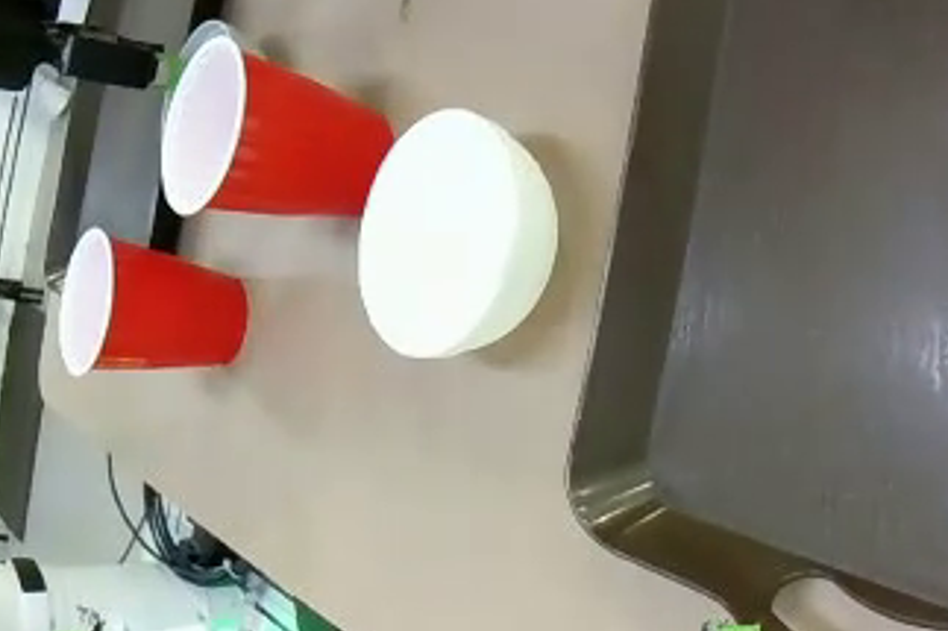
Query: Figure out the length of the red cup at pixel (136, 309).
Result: I'd say 0.13 m.
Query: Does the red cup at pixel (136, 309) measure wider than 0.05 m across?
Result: yes
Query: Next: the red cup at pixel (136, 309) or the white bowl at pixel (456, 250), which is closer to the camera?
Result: The white bowl, by the look of it.
